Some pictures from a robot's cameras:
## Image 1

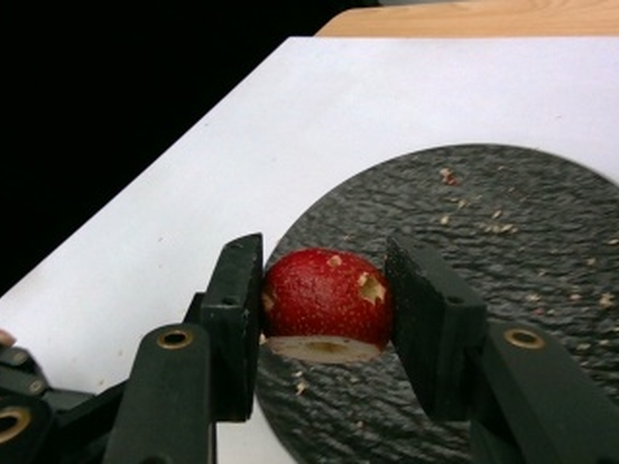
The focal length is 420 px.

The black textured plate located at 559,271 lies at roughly 20.3 cm from the camera.
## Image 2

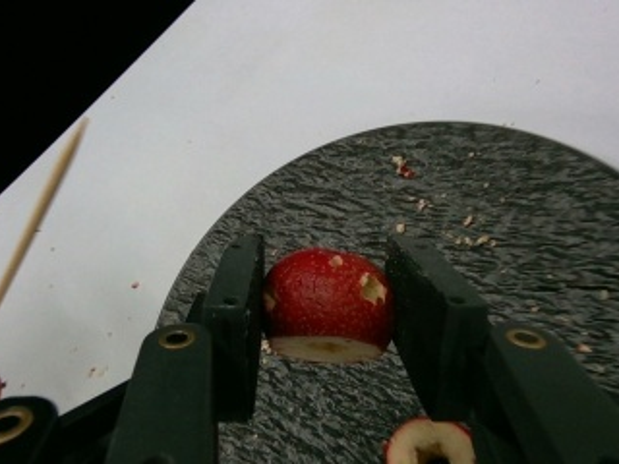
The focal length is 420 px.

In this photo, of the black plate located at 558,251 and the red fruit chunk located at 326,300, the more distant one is the black plate.
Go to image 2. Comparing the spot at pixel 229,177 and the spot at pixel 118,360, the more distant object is the spot at pixel 229,177.
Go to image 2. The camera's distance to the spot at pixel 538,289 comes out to 15.2 cm.
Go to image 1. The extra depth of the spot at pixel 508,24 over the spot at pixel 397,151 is 6.3 cm.
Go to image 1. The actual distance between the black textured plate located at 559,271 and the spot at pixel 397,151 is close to 15.8 cm.
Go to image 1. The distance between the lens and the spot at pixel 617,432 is 4.9 cm.
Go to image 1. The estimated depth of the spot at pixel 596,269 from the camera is 19.4 cm.
